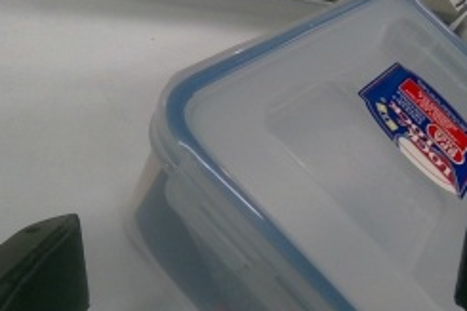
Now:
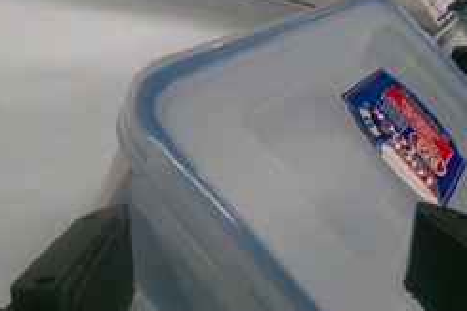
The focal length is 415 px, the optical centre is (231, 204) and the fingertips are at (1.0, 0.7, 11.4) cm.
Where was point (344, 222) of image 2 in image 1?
[365, 214]
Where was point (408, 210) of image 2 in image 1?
[427, 201]
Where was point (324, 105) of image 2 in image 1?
[342, 100]
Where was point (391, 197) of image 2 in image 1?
[409, 188]
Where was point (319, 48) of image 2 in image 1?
[335, 48]
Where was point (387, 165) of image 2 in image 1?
[405, 157]
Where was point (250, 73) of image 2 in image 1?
[270, 76]
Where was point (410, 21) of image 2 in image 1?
[426, 12]
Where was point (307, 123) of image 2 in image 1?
[327, 121]
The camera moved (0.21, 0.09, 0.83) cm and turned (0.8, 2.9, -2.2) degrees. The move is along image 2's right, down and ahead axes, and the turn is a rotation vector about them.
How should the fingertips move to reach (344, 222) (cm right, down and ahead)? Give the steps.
Same point in image 1: (365, 214)
Lens distortion: small
With the camera's turn undone = (365, 214) rotated by (-0.8, -2.9, 2.2) degrees = (342, 224)
Parallax in x = 342 − 344 = -2 px, too small to triangulate
Depth by eye ≈ 11.7 cm
Right of the camera = (x − centre x) × depth / focal length = (344 − 231) × 11.7 / 415 = 3.2 cm
Down from the camera = (y − centre y) × depth / focal length = (222 − 204) × 11.7 / 415 = 0.5 cm
Offset = (right, down, depth) − fingertips = (3.2, 0.5, 11.7) − (1.0, 0.7, 11.4) = (2.2, -0.2, 0.3) cm
Would the fingertips close on that exact spot? maybe
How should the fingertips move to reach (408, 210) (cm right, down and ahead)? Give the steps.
Same point in image 1: (427, 201)
Lens distortion: small
With the camera's turn undone = (427, 201) rotated by (-0.8, -2.9, 2.2) degrees = (402, 214)
Parallax in x = 402 − 408 = -6 px, too small to triangulate
Depth by eye ≈ 13.4 cm
Right of the camera = (x − centre x) × depth / focal length = (408 − 231) × 13.4 / 415 = 5.7 cm
Down from the camera = (y − centre y) × depth / focal length = (210 − 204) × 13.4 / 415 = 0.2 cm
Offset = (right, down, depth) − fingertips = (5.7, 0.2, 13.4) − (1.0, 0.7, 11.4) = (4.7, -0.5, 2.0) cm
Would the fingertips close on that exact spot? no
